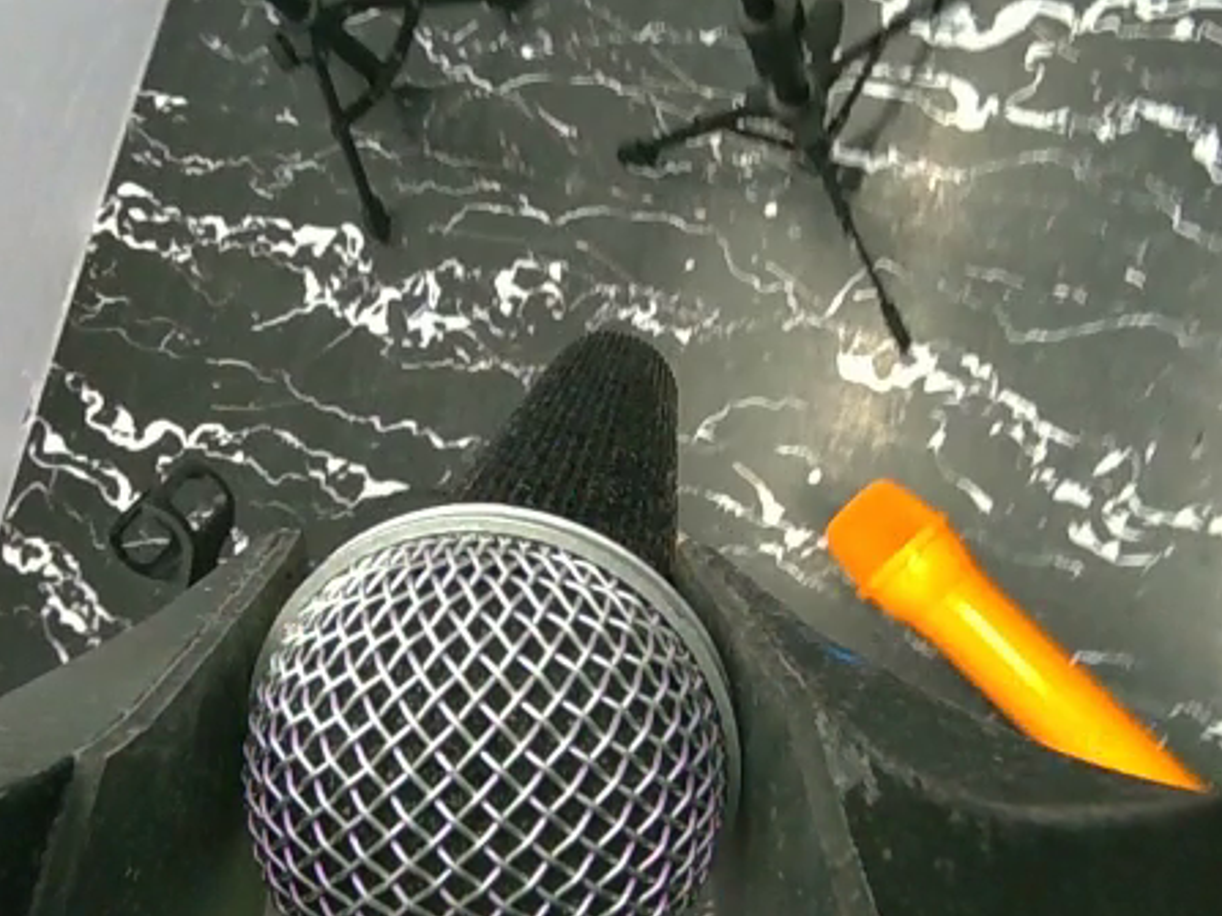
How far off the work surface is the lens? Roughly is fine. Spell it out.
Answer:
twenty-one inches
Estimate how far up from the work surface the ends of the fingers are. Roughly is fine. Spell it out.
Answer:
sixteen inches
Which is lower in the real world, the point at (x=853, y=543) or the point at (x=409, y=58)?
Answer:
the point at (x=409, y=58)
